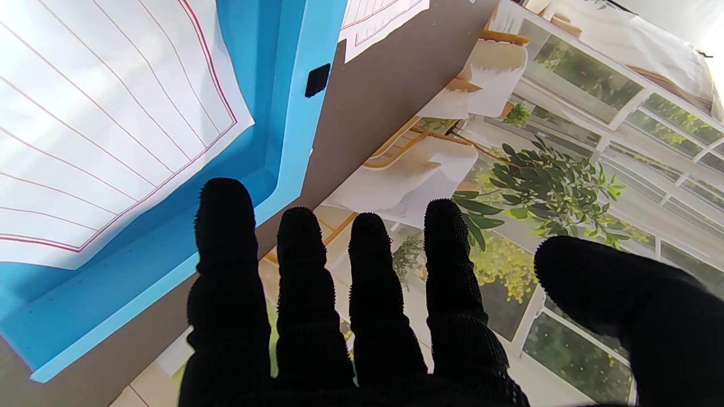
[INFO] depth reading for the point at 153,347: 43.1 cm
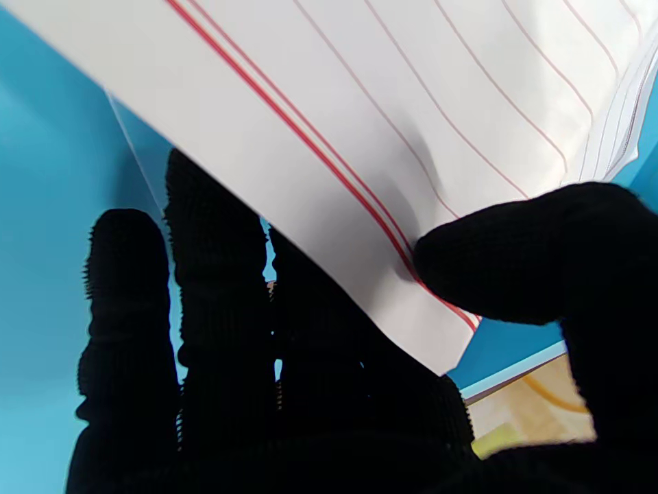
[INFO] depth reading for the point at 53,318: 12.9 cm
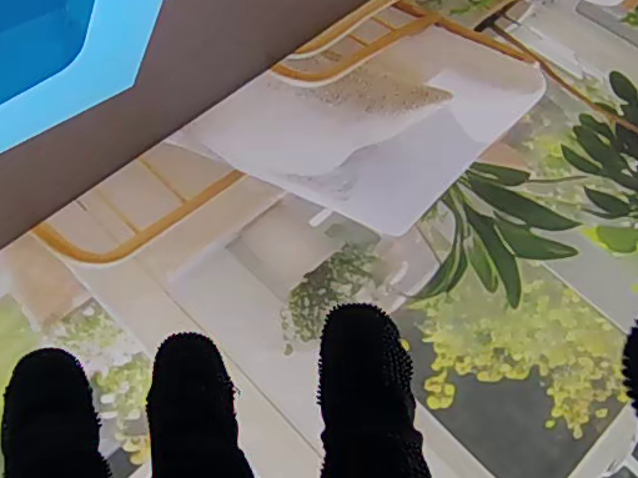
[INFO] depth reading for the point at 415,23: 71.8 cm
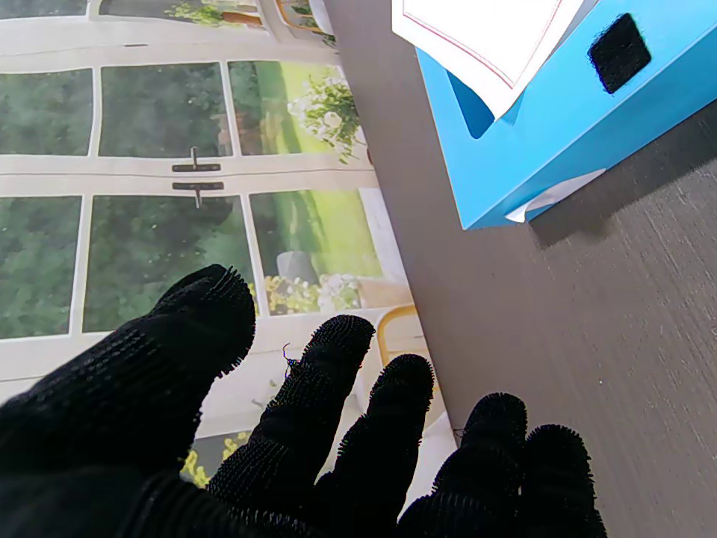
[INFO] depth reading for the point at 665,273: 24.0 cm
